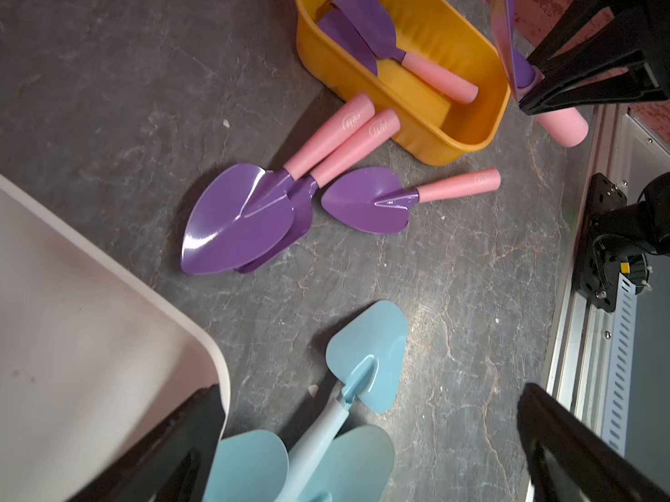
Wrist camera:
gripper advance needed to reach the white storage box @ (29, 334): 8.9 centimetres
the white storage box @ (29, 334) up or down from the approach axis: Down
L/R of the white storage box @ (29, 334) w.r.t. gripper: Left
